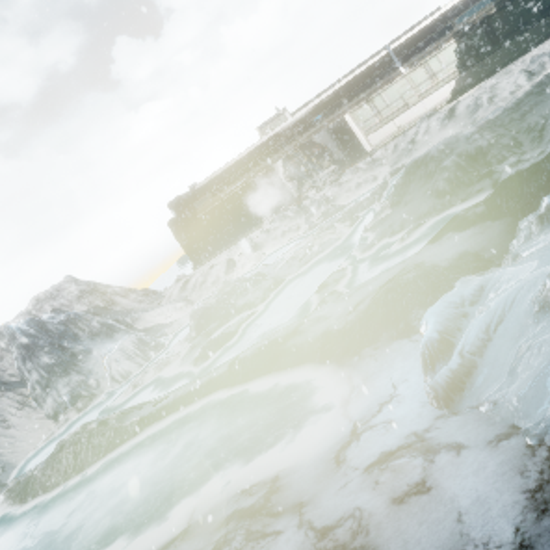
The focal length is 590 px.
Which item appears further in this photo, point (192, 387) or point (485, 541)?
point (192, 387)

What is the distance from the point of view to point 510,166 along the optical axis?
1828 centimetres

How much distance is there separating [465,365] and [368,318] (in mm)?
4495

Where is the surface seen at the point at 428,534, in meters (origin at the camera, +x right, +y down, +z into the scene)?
(1.65, 2.85, 6.94)

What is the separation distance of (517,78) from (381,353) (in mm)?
22294

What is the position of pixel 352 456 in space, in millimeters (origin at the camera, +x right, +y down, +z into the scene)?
(1130, 2760, 9431)

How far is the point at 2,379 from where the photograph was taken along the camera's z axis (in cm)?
3089

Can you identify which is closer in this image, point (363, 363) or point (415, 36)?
point (363, 363)

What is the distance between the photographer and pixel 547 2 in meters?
32.5

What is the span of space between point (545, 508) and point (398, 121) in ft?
105

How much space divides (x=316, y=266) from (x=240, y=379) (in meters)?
8.72

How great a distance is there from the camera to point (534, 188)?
45.0 ft

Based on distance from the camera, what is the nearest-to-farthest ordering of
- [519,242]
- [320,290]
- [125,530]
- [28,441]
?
[519,242]
[125,530]
[320,290]
[28,441]

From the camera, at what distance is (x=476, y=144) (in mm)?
19887

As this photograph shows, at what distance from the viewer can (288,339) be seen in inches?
642

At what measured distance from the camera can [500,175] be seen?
18.3 m

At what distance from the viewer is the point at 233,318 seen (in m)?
24.2

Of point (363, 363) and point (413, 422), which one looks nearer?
point (413, 422)

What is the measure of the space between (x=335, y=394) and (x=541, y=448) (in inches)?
229

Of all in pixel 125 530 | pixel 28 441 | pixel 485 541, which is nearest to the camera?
pixel 485 541

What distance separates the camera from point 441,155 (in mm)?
21159

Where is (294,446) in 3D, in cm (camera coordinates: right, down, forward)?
(31, 324, 1155)

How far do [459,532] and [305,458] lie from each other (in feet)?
14.3
